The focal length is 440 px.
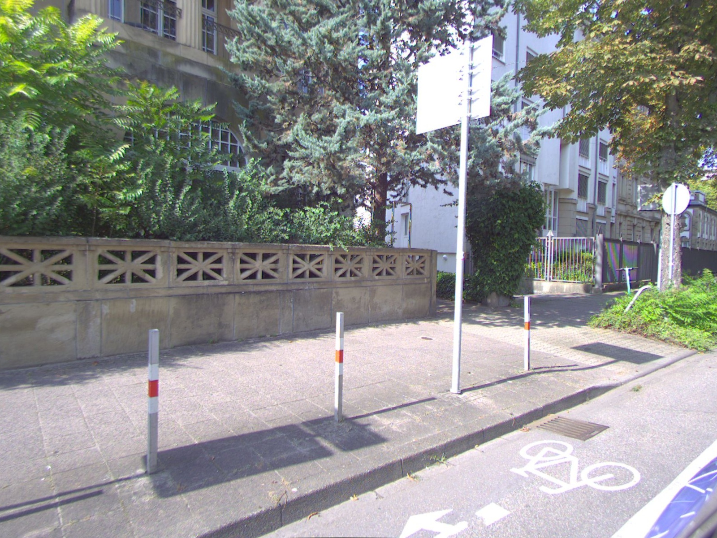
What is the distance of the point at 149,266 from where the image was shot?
5567 millimetres

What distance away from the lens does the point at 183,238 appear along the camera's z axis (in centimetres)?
585

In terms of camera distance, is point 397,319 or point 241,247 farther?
point 397,319

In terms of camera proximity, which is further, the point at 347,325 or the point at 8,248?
the point at 347,325

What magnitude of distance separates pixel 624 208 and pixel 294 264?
37.1 metres

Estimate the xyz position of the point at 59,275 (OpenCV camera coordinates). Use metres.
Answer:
(-3.53, 0.07, 5.14)

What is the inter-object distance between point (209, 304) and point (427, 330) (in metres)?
3.78

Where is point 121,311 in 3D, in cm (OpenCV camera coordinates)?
(-288, 50, 531)

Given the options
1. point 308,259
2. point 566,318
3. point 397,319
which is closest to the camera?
point 308,259

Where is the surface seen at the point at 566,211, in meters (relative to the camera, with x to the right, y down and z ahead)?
(13.56, -3.63, 29.59)

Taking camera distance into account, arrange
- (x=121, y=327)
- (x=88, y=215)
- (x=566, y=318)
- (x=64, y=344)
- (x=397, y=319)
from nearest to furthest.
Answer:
(x=64, y=344)
(x=121, y=327)
(x=88, y=215)
(x=397, y=319)
(x=566, y=318)

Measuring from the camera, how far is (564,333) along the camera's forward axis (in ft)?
27.6

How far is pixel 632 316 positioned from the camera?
9090 millimetres

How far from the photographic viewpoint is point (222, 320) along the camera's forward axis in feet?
20.4

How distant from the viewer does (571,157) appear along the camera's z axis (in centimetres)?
2835

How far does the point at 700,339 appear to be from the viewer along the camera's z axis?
26.6 feet

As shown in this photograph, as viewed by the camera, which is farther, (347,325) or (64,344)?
(347,325)

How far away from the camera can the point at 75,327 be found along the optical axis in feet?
16.3

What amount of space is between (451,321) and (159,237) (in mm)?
5666

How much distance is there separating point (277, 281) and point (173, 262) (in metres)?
1.54

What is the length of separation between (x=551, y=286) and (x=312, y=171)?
45.3 feet

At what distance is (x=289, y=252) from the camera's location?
23.0 feet

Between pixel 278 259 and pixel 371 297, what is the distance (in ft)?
6.89
